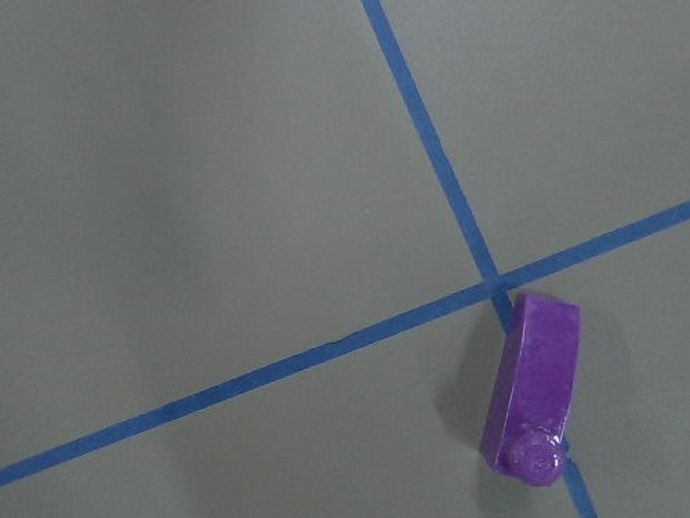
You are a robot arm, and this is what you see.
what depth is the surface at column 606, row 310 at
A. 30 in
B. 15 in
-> B
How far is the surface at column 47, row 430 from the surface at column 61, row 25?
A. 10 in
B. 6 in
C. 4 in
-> A
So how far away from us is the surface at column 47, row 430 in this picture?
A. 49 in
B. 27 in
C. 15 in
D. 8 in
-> C
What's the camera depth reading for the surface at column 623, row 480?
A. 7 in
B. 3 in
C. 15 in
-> C
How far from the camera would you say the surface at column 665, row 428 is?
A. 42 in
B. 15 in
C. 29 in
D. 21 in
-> B
